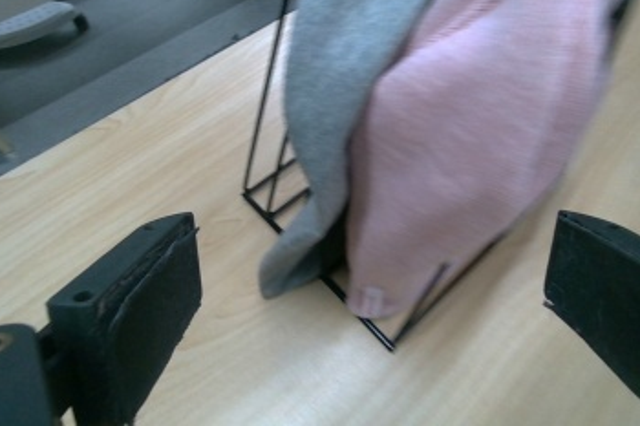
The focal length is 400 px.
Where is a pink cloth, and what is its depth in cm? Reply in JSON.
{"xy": [483, 101], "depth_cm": 12.7}
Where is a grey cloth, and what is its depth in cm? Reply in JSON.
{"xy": [353, 22], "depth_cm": 15.0}
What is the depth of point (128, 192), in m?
0.319
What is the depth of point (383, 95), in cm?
15.1
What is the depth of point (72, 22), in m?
1.548
